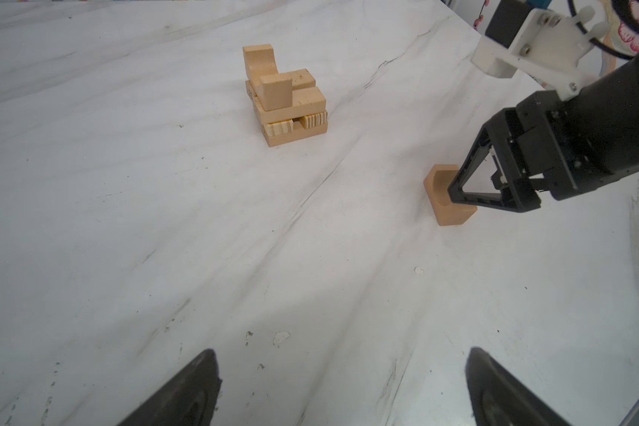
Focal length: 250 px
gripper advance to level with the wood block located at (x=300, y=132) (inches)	10
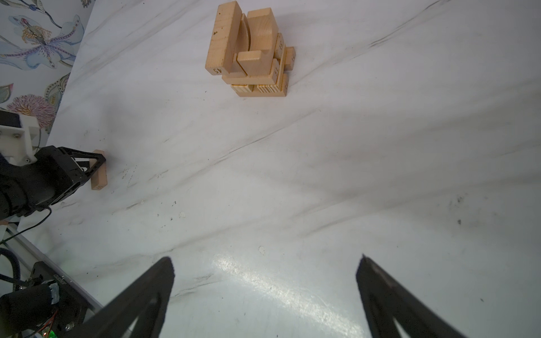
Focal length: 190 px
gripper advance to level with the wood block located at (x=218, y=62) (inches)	6
